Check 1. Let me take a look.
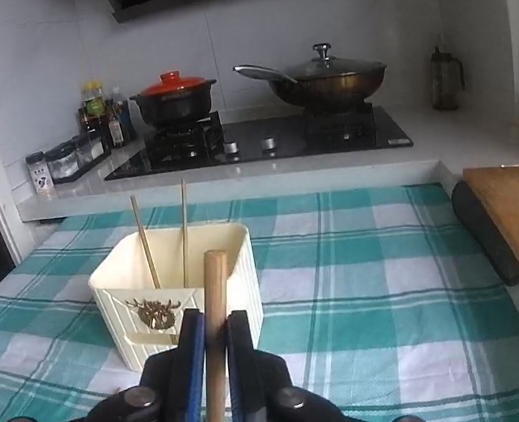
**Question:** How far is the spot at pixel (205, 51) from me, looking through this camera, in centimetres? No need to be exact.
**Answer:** 125

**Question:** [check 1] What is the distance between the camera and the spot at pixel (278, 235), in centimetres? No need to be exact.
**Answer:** 67

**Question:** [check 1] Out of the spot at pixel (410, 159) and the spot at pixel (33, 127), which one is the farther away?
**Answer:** spot at pixel (33, 127)

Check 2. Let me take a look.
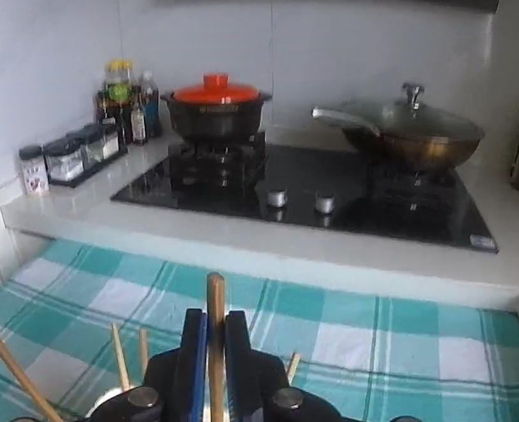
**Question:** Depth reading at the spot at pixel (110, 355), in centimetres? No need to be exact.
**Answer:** 47

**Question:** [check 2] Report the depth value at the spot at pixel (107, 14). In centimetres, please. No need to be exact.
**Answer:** 100

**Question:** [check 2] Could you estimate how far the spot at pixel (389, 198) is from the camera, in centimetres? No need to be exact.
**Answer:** 75

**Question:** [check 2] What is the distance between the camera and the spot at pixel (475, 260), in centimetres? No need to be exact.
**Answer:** 58

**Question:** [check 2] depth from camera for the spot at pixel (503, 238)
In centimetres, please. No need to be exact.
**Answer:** 64

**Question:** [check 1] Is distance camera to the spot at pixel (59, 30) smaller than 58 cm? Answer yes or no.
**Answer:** No.

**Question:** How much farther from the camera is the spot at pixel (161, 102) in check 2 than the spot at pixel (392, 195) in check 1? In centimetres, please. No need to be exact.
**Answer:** 41

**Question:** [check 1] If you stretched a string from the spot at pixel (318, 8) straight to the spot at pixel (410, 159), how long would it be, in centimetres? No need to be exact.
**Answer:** 69

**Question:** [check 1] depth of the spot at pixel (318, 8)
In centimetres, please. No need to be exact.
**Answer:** 114

